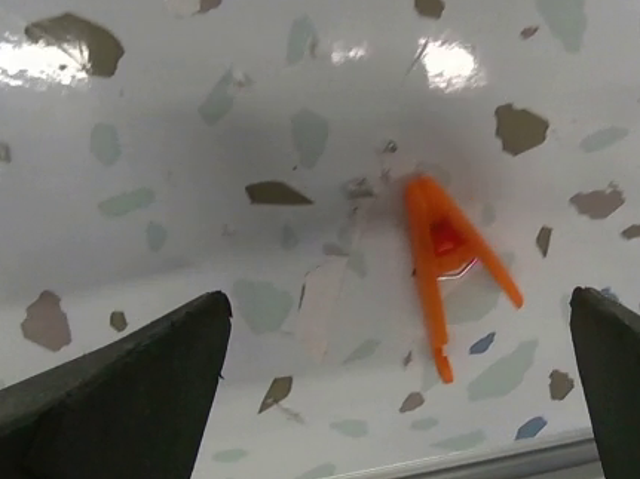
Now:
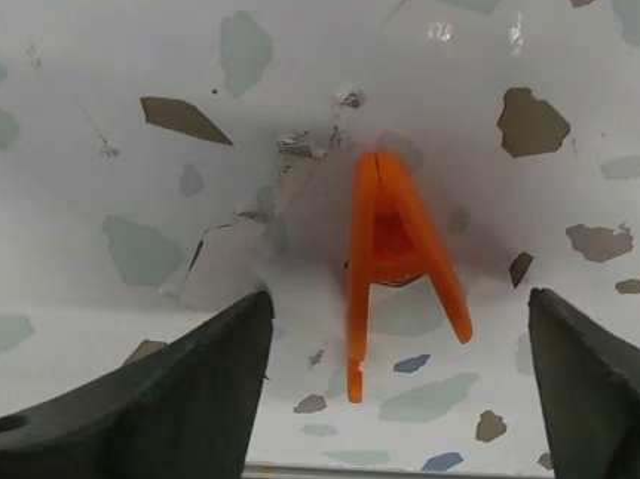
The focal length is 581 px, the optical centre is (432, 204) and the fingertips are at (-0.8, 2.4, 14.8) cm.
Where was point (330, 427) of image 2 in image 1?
[432, 419]
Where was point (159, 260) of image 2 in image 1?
[276, 307]
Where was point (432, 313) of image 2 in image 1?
[489, 293]
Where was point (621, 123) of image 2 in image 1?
[584, 109]
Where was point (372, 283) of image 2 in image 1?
[438, 278]
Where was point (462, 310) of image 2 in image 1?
[511, 284]
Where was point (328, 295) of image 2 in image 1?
[406, 302]
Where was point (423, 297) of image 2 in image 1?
[479, 280]
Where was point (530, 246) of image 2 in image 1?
[547, 220]
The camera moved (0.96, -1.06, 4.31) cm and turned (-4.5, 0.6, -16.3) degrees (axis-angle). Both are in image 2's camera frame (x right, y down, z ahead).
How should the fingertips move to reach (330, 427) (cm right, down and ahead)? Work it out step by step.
Match in image 1: (432, 419)
Lens distortion: small
Without the rotation = (432, 419) rotated by (4.5, -0.6, 16.3) degrees = (374, 360)
Shift in y = 360 − 427 = -67 px
Pixels from centre = 360 − 204 = 156 px
Depth = (focal length × move down − pixels from centre × move ahead) / shift = (581 × (-1.06) − 156 × 4.31) / (-67) = (-615.86 − 672.36) / (-67) = -1288.22 / (-67) = 19.2 cm
Right of the camera = (x − centre x) × depth / focal length = (330 − 432) × 19.2 / 581 = -3.4 cm
Down from the camera = (y − centre y) × depth / focal length = (427 − 204) × 19.2 / 581 = 7.4 cm
From the fingertips = (right, down, depth) − fingertips = (-3.4, 7.4, 19.2) − (-0.8, 2.4, 14.8) = (-2.6, 5.0, 4.4) cm
Between the fingers? no
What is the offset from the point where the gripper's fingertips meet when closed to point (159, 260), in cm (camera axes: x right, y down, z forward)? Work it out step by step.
Match in image 1: (276, 307)
Lens distortion: small
Without the rotation = (276, 307) rotated by (4.5, -0.6, 16.3) degrees = (255, 213)
Shift in x = 255 − 159 = 96 px
Pixels from centre = 255 − 432 = -177 px
Depth = (focal length × move right − pixels from centre × move ahead) / shift = (581 × 0.96 − (-177) × 4.31) / 96 = (557.76 − (-762.87)) / 96 = 1320.63 / 96 = 13.8 cm
Right of the camera = (x − centre x) × depth / focal length = (159 − 432) × 13.8 / 581 = -6.5 cm
Down from the camera = (y − centre y) × depth / focal length = (260 − 204) × 13.8 / 581 = 1.3 cm
From the fingertips = (right, down, depth) − fingertips = (-6.5, 1.3, 13.8) − (-0.8, 2.4, 14.8) = (-5.7, -1.1, -1.0) cm
Between the fingers? no
